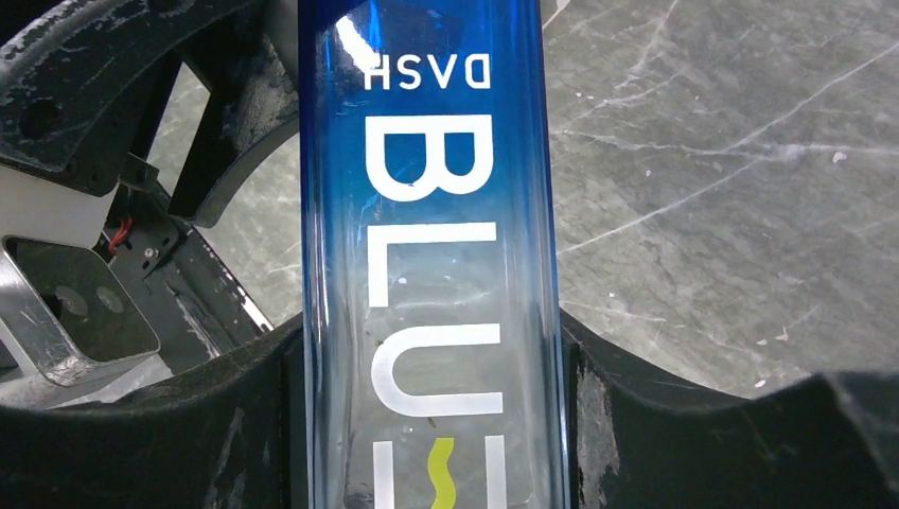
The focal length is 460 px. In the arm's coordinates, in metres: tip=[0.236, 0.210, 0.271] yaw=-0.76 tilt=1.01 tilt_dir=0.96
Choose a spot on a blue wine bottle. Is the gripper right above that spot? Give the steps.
Blue wine bottle: pixel (435, 403)
Going straight down, the gripper lands at: (440, 310)
Offset right in the image ≈ 0.012 m
Offset up in the image ≈ -0.020 m
Image right, in the arm's axes = (cos(yaw), sin(yaw)) = (cos(-0.76), sin(-0.76)) = (0.725, -0.689)
Image up, in the arm's axes = (-sin(yaw), cos(yaw)) = (0.689, 0.725)
Move = offset right × image right + offset up × image up = 0.012 × (0.725, -0.689) + (-0.020) × (0.689, 0.725) = (-0.005, -0.023) m
New position = tip + move = (0.236, 0.210) + (-0.005, -0.023) = (0.231, 0.187) m
Length of the move = √((-0.005)² + (-0.023)²) = 0.024 m
Lined up (within 0.02 m)? 0.024 ≥ 0.02, so no
